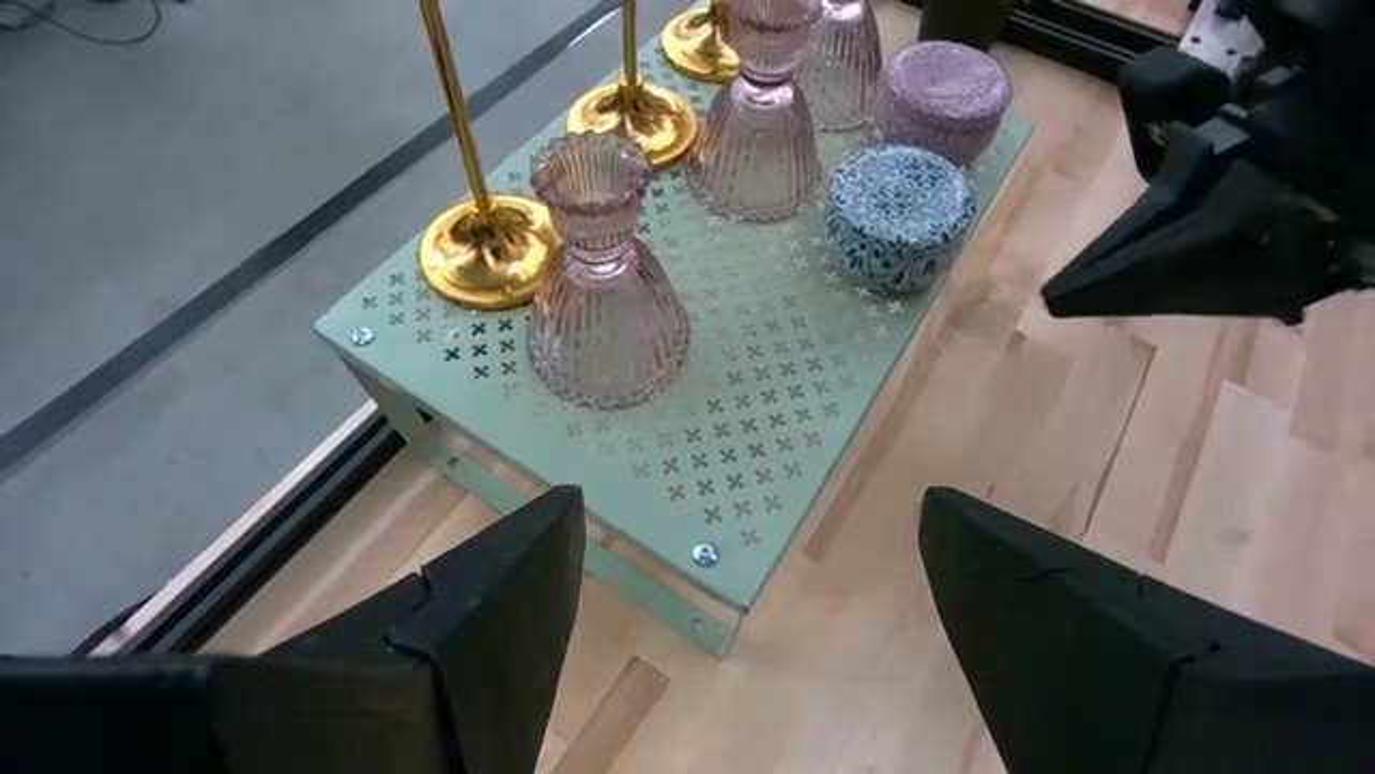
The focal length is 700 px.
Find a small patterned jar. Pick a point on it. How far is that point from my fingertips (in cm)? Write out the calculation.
Where the fingertips would meet: at (757, 515), depth: about 11.0 cm
Small patterned jar: at (899, 203), depth: about 29.0 cm
Ahead = object depth - fingertip depth = 29.0 - 11.0 = 18.0 cm
Right of the fingertips: about 7.6 cm
Down from the fingertips: about -9.9 cm
Distance = sqrt(ahead^2 + right^2 + down^2) = sqrt(18.0^2 + 7.6^2 + (-9.9)^2) = 21.9 cm
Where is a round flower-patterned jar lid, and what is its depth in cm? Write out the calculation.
Pixel: (948, 82)
Opposite edges: (889, 61), (1006, 105)
Size in pixels = sqrt((1006 - 889)^2 + (105 - 61)^2) = 125 px
True size: about 5.9 cm
Distance = focal length * true size / size in pixels = 700 * 5.9 / 125 = 33.0 cm
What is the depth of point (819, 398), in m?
0.285
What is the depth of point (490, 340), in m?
0.294
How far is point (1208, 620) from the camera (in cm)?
6.5
